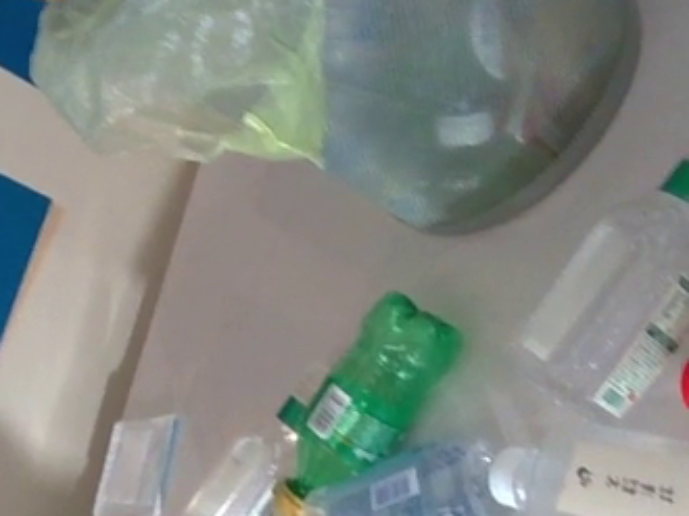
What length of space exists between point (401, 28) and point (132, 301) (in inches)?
23.24

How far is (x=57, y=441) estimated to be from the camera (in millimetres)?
830

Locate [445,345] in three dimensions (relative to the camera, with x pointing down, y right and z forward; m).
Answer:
(0.054, 0.060, 0.503)

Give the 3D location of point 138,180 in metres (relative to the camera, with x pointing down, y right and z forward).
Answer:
(-0.089, -0.240, 0.946)

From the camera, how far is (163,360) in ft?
2.65

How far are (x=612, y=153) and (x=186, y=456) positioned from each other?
1.400ft

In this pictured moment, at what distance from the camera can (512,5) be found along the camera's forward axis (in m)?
0.45

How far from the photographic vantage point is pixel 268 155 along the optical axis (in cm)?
46.9

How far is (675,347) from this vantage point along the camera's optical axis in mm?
405

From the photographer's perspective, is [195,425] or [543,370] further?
[195,425]

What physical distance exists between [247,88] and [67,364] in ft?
1.79

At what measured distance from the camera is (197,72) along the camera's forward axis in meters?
0.39

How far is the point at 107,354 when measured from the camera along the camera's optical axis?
887mm

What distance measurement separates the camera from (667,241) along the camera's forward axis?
15.75 inches

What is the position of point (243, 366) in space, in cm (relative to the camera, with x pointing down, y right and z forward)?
(9.4, -8.8, 69.8)

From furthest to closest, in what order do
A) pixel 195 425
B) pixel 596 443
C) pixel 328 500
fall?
pixel 195 425 > pixel 328 500 > pixel 596 443

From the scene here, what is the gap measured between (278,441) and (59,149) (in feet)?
1.60

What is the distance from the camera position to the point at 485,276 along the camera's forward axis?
0.54 meters

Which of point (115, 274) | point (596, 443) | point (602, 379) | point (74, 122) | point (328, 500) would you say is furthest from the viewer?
point (115, 274)

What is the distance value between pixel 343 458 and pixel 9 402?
0.46 metres

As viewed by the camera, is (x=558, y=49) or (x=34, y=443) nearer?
(x=558, y=49)

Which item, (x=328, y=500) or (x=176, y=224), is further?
(x=176, y=224)

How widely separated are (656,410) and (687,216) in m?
0.09
